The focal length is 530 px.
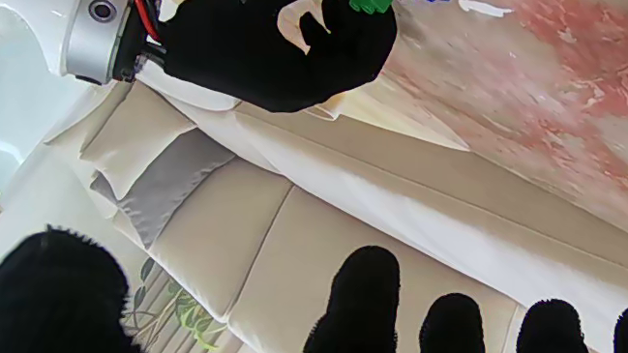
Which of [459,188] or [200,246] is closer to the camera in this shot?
[459,188]

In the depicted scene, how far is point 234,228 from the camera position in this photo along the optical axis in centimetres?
82.2

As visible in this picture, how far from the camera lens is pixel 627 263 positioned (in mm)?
497

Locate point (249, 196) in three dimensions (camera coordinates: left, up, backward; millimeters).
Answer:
(93, -32, -836)

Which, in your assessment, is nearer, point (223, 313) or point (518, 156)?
point (518, 156)

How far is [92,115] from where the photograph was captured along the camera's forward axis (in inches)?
46.62

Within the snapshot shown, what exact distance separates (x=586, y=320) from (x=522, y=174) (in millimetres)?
171

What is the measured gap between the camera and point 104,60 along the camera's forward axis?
12.93 inches

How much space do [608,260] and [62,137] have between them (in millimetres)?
1085

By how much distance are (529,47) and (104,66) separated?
0.245 metres

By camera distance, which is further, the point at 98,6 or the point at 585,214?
the point at 585,214

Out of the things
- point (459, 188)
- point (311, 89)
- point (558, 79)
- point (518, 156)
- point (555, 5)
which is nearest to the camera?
point (555, 5)

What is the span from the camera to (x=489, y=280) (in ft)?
1.871

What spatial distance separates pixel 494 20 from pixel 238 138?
2.129 ft

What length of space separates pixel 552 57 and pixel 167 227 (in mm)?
733

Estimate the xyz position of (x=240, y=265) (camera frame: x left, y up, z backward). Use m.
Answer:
(0.100, -0.128, -0.779)

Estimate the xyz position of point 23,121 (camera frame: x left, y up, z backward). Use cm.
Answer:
(116.7, 22.1, -241.4)

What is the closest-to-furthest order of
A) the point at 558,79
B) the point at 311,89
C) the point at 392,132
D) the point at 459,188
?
the point at 558,79, the point at 311,89, the point at 459,188, the point at 392,132

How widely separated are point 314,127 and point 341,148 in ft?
0.246

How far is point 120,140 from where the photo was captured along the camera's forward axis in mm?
1086

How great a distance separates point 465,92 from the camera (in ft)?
1.406

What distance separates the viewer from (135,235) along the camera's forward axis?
930 millimetres

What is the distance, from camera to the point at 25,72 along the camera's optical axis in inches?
95.60
